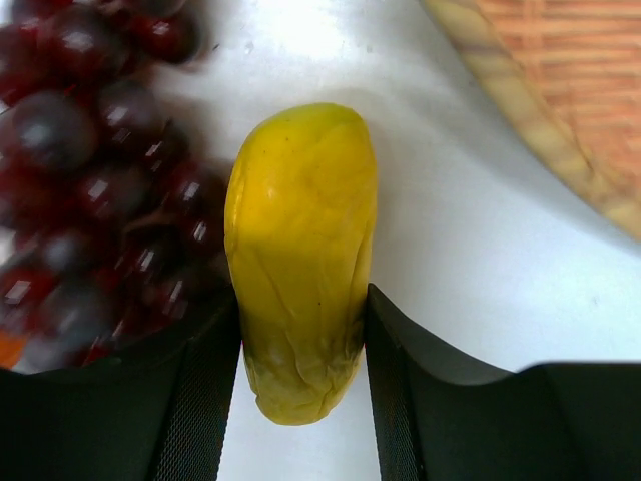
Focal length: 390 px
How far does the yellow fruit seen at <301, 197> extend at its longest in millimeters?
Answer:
111 millimeters
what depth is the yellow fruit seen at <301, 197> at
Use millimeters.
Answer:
110 millimeters
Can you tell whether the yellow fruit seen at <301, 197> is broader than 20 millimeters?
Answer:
Yes
